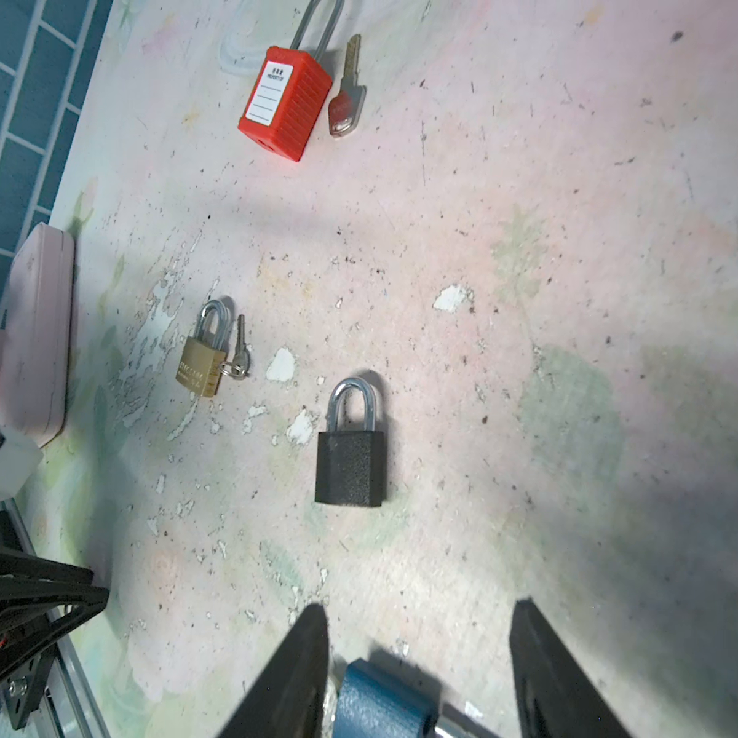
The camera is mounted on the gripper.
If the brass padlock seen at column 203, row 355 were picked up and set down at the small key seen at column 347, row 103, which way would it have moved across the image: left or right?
Right.
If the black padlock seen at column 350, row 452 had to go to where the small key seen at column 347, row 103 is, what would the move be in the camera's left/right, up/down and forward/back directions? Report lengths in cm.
Left 0.9 cm / up 16.3 cm / forward 4.9 cm.
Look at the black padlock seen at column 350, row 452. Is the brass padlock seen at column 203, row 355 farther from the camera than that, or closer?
Farther.
